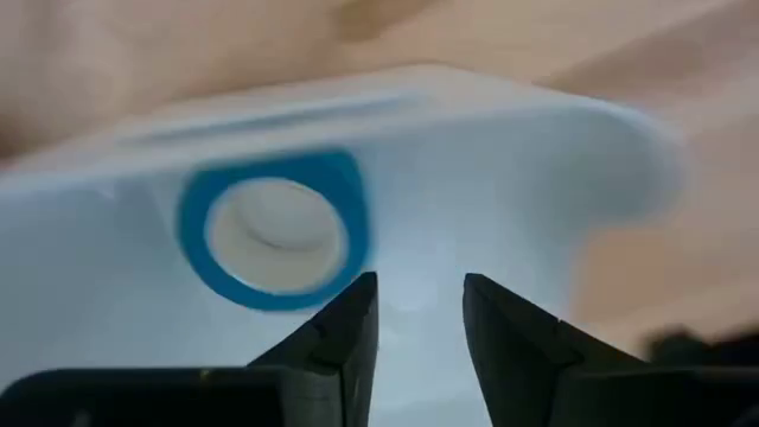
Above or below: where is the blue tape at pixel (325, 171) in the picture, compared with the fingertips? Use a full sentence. The blue tape at pixel (325, 171) appears above the fingertips in the picture.
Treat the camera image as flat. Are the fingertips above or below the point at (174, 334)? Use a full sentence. In the camera image, the fingertips are above the point at (174, 334).
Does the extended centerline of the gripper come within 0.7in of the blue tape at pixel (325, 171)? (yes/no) No.
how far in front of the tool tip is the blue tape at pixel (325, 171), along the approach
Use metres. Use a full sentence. Counting only the direction the gripper points, the blue tape at pixel (325, 171) is ahead of the jaw tips by 0.041m.
